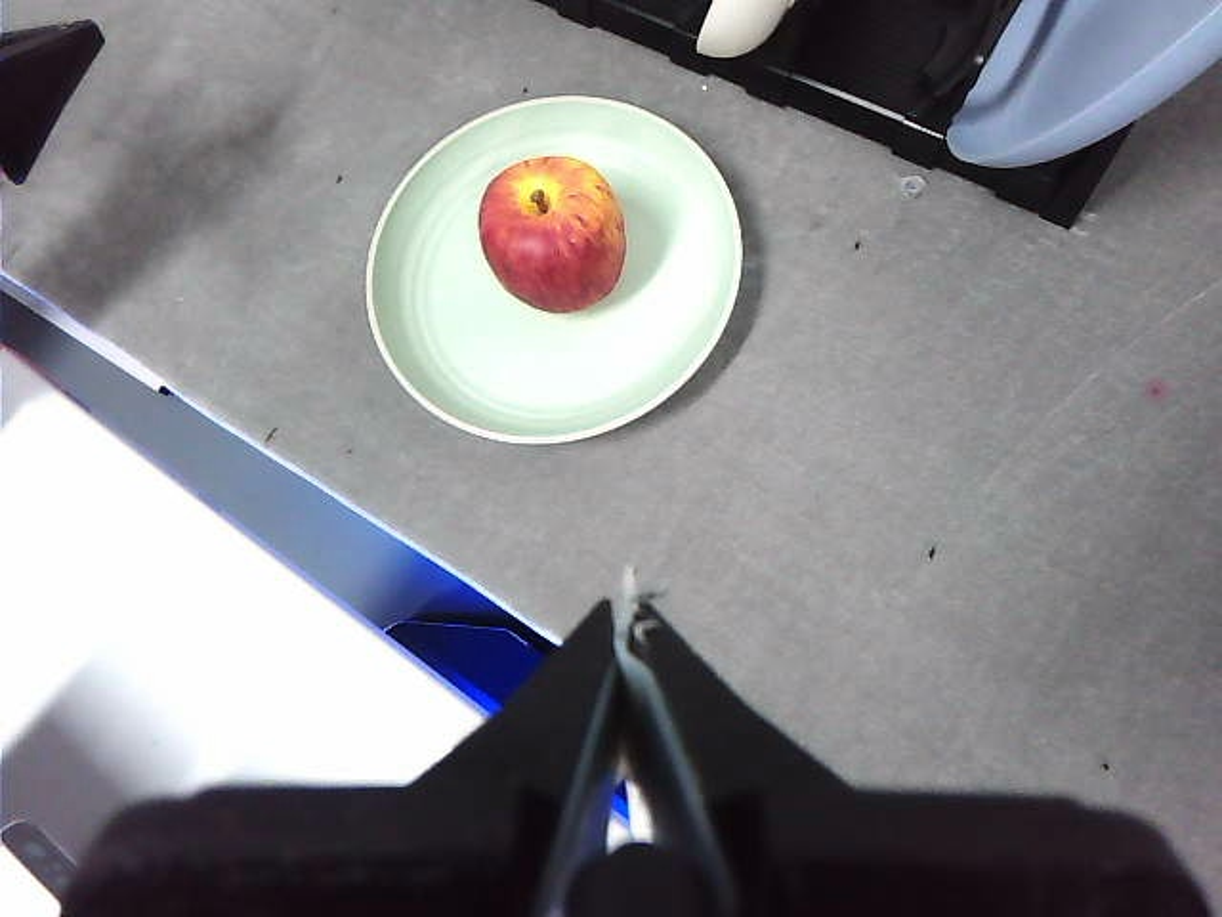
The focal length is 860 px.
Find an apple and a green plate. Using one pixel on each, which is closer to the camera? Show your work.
Apple: at (550, 234), depth ≈ 39.9 cm
Green plate: at (650, 325), depth ≈ 45.2 cm
Depths: 39.9 < 45.2
Answer: apple
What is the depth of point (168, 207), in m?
0.52
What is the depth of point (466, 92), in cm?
51.5
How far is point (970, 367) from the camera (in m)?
0.43
